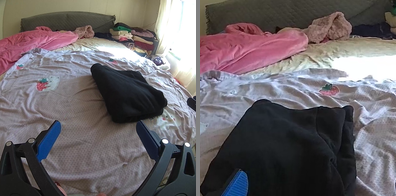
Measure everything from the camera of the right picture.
Operator: Is the spot at (251, 161) set back farther from the camera than the spot at (371, 108)?
A) No
B) Yes
Robot: A
Operator: Give the depth of the spot at (319, 192) relative to the camera.
A) 8 inches
B) 5 inches
C) 11 inches
Robot: A
Operator: I need the actual distance from the spot at (272, 4) to the black garment at (291, 159), not the on-screen one.
A) 48 inches
B) 85 inches
Robot: B
Operator: Depth of the spot at (327, 151) from the viewer?
A) 9 inches
B) 4 inches
C) 6 inches
D) 3 inches
Robot: A
Operator: between the spot at (231, 54) and the black garment at (291, 159) which is further from camera
A) the spot at (231, 54)
B) the black garment at (291, 159)
Robot: A
Operator: Which is the more faraway one, the spot at (272, 4) or the spot at (333, 195)?
A) the spot at (333, 195)
B) the spot at (272, 4)
Robot: B
